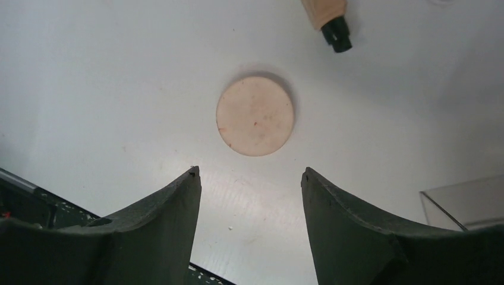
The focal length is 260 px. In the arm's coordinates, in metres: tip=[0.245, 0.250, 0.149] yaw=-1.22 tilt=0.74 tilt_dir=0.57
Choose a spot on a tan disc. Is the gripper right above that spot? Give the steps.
Tan disc: pixel (254, 106)
Going straight down, the gripper lands at: (276, 137)
Error right in the picture: about -0.024 m
Error up in the picture: about 0.033 m
Picture right, in the arm's axes = (cos(yaw), sin(yaw)) = (cos(-1.22), sin(-1.22)) = (0.344, -0.939)
Picture up, in the arm's axes = (-sin(yaw), cos(yaw)) = (0.939, 0.344)
Move = error right * picture right + error up * picture up = -0.024 * (0.344, -0.939) + 0.033 * (0.939, 0.344) = (0.023, 0.034) m
Target = tip + move = (0.245, 0.250) + (0.023, 0.034) = (0.268, 0.284) m
Distance to move = sqrt(0.023^2 + 0.034^2) = 0.041 m
Lined up (within 0.02 m)? 0.041 >= 0.02, so no
